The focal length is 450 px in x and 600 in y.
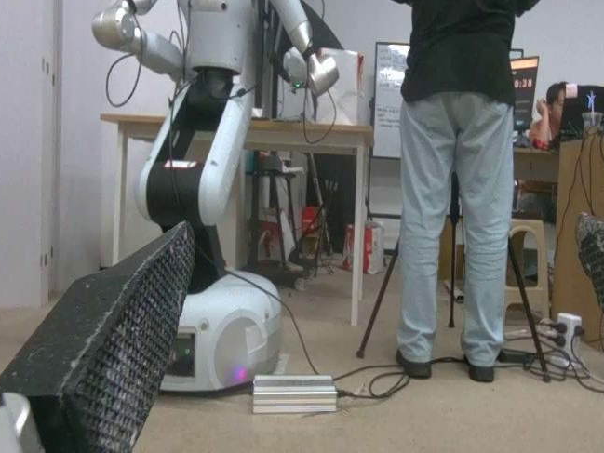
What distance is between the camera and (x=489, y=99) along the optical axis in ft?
4.76

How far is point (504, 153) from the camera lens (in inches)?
59.06

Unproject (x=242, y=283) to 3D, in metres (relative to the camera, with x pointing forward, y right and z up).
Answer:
(1.540, -0.196, -0.142)

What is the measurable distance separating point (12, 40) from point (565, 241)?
278.1cm

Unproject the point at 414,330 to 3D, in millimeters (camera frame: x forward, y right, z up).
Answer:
(1587, 403, -279)

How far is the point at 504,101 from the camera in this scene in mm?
1462

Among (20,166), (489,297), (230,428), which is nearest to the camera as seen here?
(230,428)

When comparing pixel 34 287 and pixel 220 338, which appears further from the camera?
pixel 34 287

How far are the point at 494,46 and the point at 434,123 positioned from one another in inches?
10.71

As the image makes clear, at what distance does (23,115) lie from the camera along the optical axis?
2259 mm

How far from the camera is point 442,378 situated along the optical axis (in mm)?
1572

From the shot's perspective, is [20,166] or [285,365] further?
[20,166]

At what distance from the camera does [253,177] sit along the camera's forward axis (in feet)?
10.23

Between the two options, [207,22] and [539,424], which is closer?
[539,424]

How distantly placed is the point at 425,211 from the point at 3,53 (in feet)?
6.69

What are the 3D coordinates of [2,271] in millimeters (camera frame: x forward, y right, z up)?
(2270, -1413, -158)

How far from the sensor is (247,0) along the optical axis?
1609mm

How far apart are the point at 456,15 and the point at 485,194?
46.6cm

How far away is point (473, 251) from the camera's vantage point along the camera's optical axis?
155.5 centimetres

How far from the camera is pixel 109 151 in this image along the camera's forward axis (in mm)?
2958

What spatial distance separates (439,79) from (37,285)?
1.98 m

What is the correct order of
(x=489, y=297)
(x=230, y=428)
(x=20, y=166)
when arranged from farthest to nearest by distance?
(x=20, y=166)
(x=489, y=297)
(x=230, y=428)

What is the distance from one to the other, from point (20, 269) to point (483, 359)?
2113mm
